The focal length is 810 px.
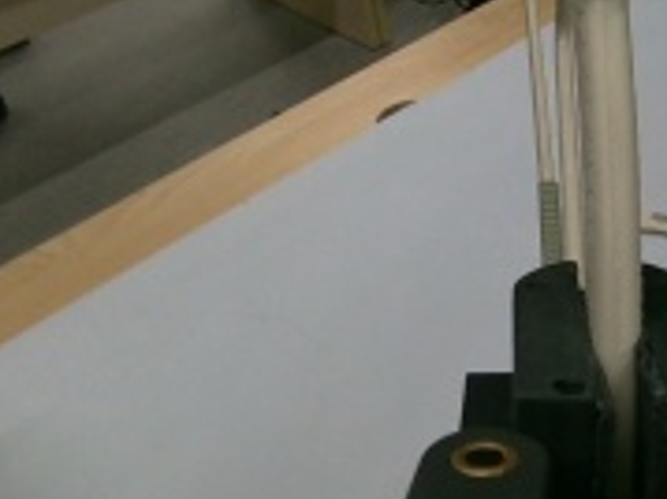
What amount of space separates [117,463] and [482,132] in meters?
0.302

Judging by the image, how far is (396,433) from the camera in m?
0.384

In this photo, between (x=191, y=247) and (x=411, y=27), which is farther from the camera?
(x=411, y=27)

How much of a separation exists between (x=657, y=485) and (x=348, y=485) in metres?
0.311

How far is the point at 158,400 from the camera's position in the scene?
436 mm

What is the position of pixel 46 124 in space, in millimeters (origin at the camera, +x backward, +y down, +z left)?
(-1887, -260, 584)

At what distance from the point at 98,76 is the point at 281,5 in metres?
0.456

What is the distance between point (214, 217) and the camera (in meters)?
0.570

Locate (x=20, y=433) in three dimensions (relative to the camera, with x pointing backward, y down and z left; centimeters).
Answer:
(-44.1, 9.2, 15.1)

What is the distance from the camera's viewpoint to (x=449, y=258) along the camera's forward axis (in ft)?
1.516

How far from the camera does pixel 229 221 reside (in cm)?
52.9

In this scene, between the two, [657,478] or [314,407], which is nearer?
[657,478]

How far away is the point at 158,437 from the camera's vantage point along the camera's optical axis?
1.372 feet

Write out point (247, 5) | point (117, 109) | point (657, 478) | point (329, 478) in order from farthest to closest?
point (247, 5), point (117, 109), point (329, 478), point (657, 478)

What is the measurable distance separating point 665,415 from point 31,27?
1542 millimetres

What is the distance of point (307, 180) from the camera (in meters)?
0.544

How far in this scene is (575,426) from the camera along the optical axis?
73 millimetres

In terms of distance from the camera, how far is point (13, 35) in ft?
4.819

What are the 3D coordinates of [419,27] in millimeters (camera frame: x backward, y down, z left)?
(-1884, -510, -202)

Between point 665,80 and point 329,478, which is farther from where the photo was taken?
point 665,80

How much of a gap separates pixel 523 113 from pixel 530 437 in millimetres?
501

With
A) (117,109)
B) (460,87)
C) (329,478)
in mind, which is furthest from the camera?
(117,109)

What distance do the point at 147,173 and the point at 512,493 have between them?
65.42 inches
